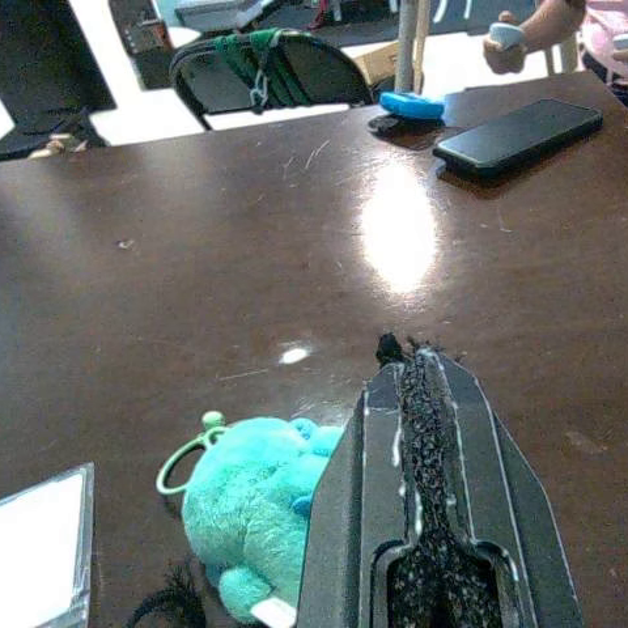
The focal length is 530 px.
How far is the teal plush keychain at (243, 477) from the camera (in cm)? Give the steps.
Actual size ≈ 7.5 cm
Edge pixels: (214, 588), (259, 417)
Size in the image = √((259 − 214)² + (588 − 417)²) = 177 px
Distance = focal length × actual size ÷ size in the image = 530 × 7.5 ÷ 177 = 22.5 cm
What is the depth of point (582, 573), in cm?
21.0
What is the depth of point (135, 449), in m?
0.30
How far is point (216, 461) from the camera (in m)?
0.24
